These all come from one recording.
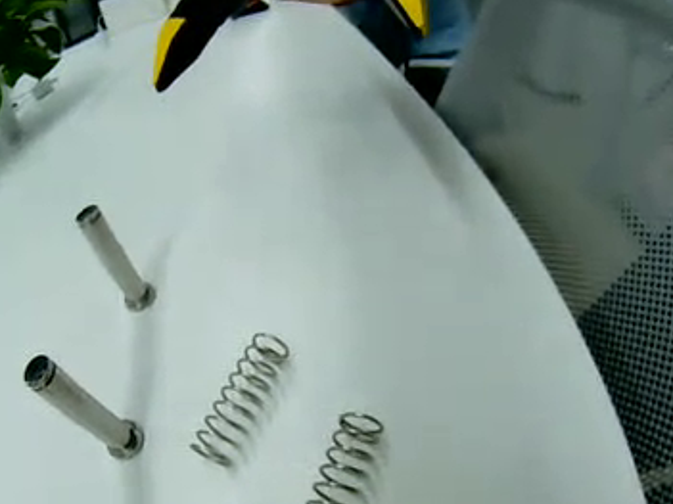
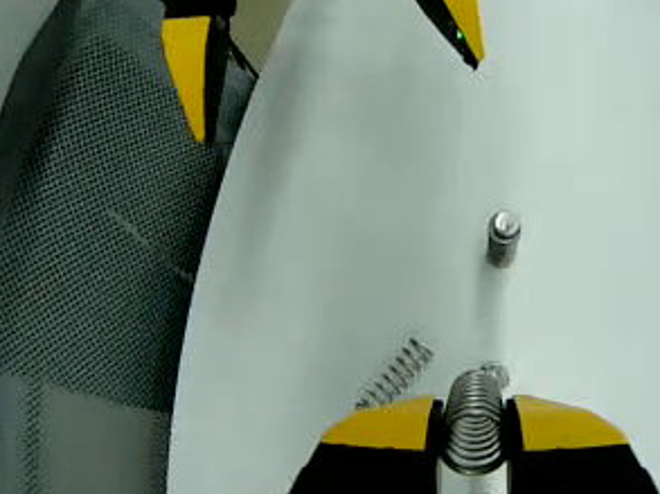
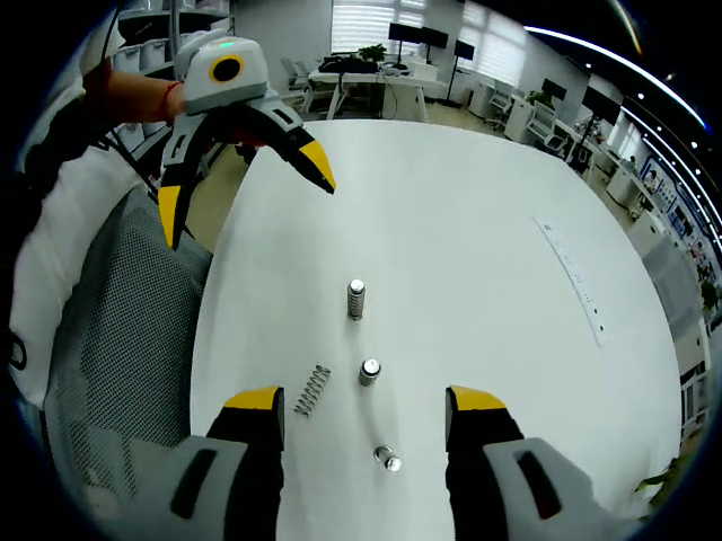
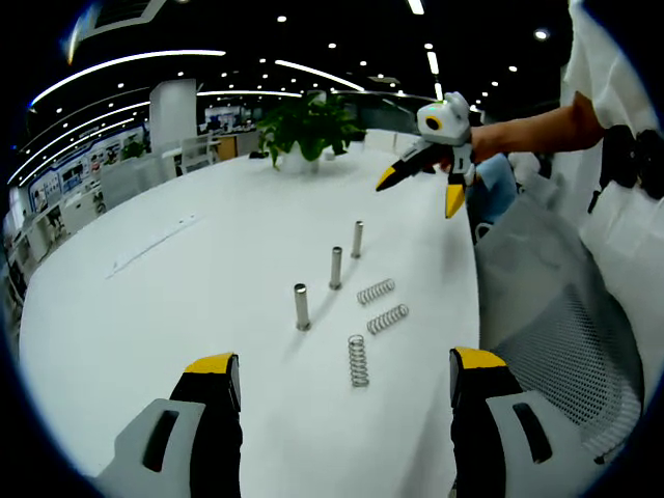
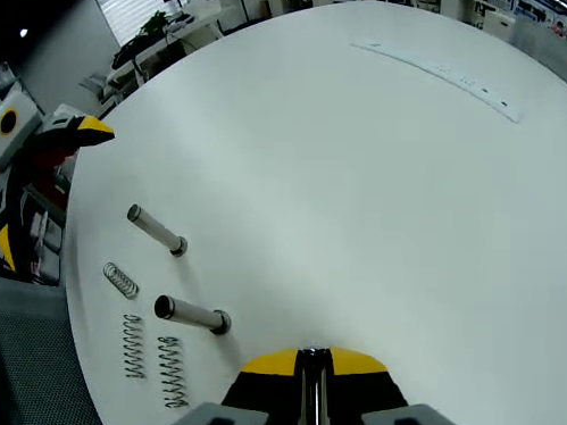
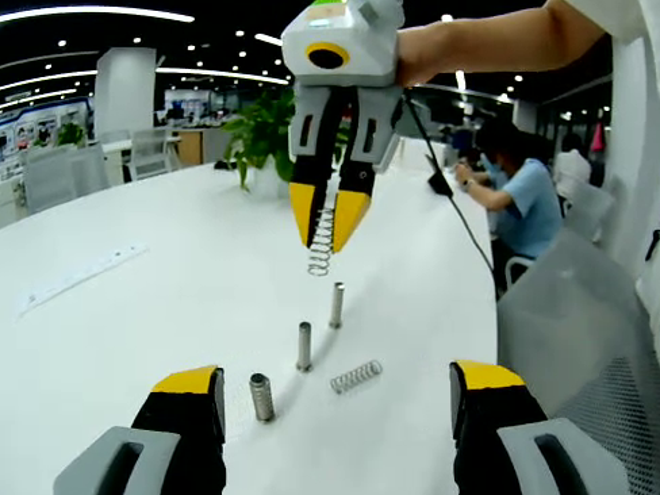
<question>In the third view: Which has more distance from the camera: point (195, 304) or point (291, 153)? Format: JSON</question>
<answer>{"value": "point (195, 304)"}</answer>
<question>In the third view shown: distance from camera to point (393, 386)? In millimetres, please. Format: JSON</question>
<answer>{"value_mm": 213}</answer>
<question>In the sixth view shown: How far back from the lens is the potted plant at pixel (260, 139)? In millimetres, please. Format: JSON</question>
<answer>{"value_mm": 675}</answer>
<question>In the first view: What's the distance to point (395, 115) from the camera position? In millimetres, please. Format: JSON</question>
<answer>{"value_mm": 307}</answer>
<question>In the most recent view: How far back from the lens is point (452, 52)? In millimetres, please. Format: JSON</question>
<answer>{"value_mm": 208}</answer>
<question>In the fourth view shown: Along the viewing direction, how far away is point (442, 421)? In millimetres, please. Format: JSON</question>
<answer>{"value_mm": 139}</answer>
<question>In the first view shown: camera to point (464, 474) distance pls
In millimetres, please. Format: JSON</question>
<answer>{"value_mm": 118}</answer>
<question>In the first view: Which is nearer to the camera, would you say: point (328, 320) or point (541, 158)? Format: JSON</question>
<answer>{"value": "point (328, 320)"}</answer>
